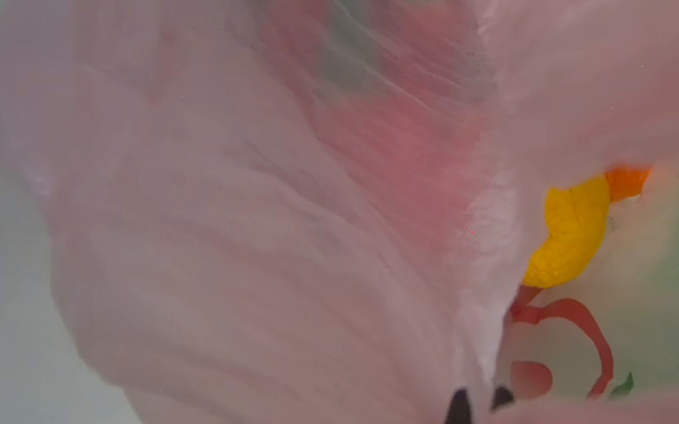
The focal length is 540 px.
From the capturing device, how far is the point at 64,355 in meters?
0.218

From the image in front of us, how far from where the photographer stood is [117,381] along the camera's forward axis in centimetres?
21.8

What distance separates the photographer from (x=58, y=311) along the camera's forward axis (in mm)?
218

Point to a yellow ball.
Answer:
(572, 234)

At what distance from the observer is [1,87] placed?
0.706 feet

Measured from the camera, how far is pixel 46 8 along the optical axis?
21.9 cm
